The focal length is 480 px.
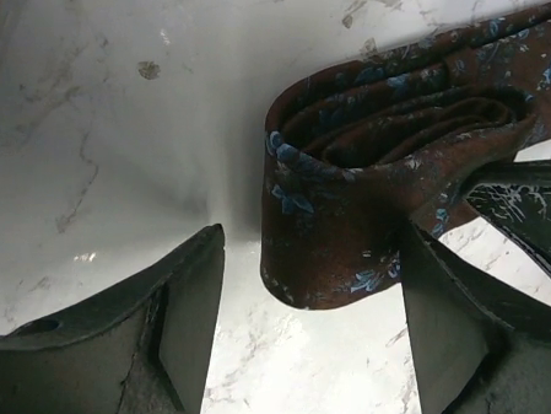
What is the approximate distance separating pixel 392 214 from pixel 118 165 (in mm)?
78

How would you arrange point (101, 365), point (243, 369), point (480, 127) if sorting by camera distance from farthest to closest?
point (243, 369) > point (480, 127) > point (101, 365)

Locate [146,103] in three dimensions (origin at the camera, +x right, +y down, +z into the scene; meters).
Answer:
(-0.034, -0.028, 0.130)

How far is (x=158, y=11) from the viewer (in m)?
0.120

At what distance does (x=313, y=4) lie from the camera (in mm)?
139

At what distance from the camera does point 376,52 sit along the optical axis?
0.159 meters

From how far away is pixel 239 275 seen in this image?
17.7 centimetres

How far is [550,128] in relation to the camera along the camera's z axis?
0.715 feet

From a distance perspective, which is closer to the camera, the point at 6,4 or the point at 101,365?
the point at 101,365

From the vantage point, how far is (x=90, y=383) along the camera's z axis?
0.214 ft

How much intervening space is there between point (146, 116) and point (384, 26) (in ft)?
0.273

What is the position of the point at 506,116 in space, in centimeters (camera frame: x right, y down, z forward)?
(8.0, -3.1, 15.9)

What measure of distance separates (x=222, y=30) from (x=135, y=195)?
53mm

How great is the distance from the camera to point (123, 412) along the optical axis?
0.249ft

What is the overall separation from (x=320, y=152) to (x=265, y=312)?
76mm

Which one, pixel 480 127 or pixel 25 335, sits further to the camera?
pixel 480 127

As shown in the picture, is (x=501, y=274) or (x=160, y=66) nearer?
(x=160, y=66)

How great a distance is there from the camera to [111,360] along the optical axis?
0.071 metres

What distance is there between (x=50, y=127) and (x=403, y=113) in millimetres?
106

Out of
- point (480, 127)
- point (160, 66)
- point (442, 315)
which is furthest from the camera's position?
point (480, 127)

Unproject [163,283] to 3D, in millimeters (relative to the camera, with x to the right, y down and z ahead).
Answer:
(-22, 15, 100)

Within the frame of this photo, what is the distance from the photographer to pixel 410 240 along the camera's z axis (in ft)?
0.430

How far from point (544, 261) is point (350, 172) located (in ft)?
0.273
